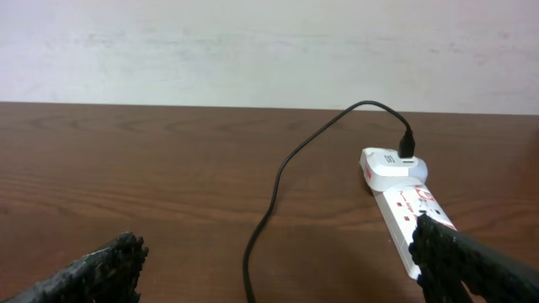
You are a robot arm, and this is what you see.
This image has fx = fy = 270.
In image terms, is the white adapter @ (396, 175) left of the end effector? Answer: No.
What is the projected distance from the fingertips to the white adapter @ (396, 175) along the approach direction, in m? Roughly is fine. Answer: In the gripper's forward direction, the gap from the tips to the white adapter @ (396, 175) measures 0.21 meters.
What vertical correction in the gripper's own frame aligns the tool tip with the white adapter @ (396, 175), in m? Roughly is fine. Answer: The up/down offset of the white adapter @ (396, 175) from the tool axis, in the gripper frame, is 0.09 meters down.
